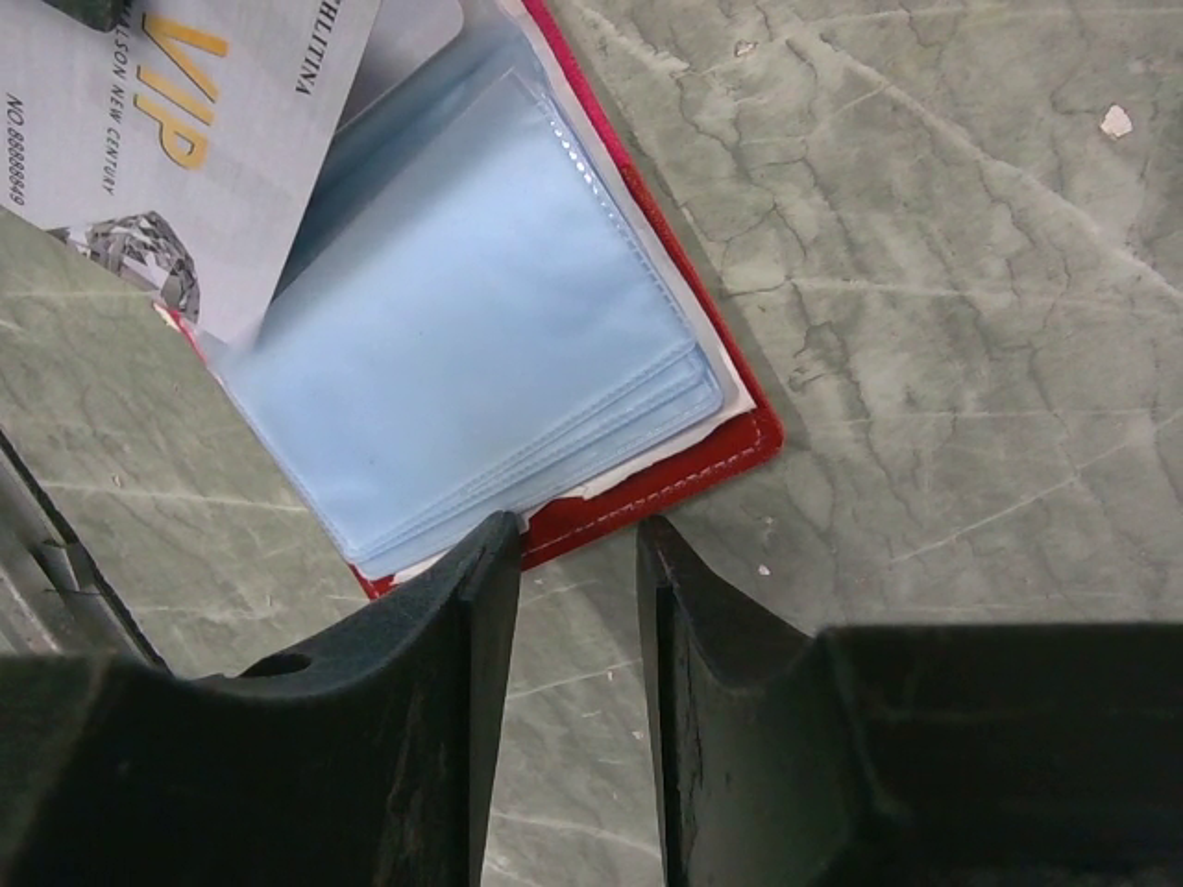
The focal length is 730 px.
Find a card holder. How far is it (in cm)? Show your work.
Location: (470, 346)
Opposite edges: (346, 176), (544, 497)
Span in the image = √((544 - 346)² + (497 - 176)²) = 377 px
Physical span ≈ 6.9 cm
Distance = focal length × physical span / span in the image = 730 × 6.9 / 377 = 13.4 cm
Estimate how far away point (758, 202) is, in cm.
12.3
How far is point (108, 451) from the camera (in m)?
0.182
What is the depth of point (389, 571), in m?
0.160
